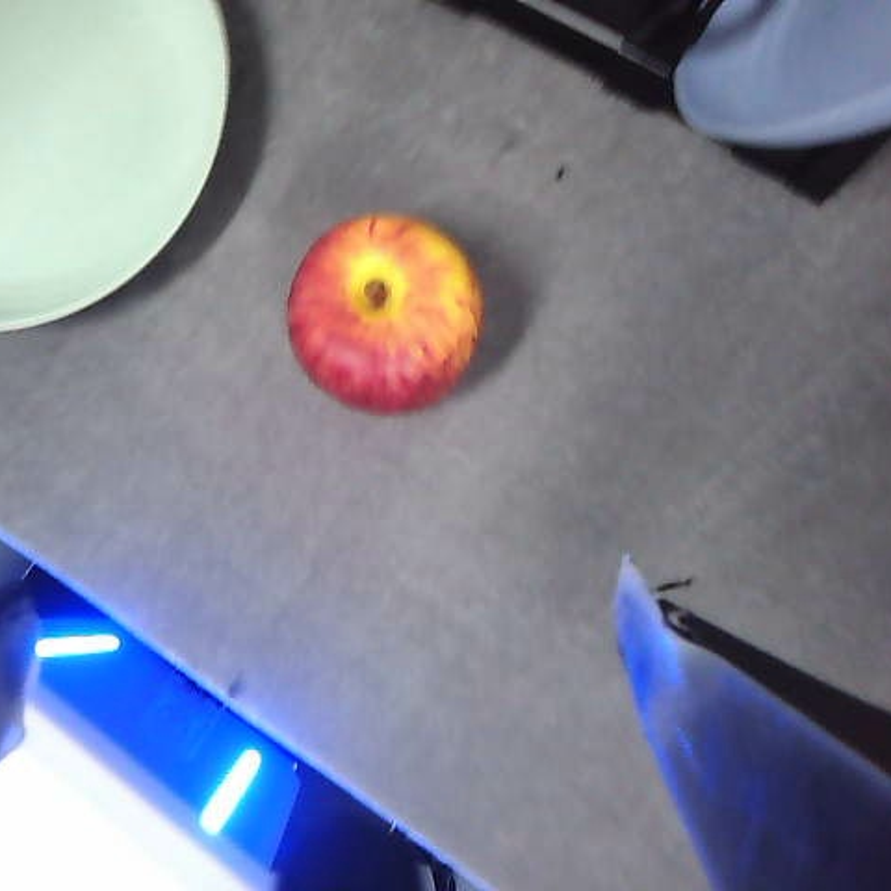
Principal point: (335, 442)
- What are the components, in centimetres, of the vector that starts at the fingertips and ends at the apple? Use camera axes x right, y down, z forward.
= 1.7, -7.6, 16.0
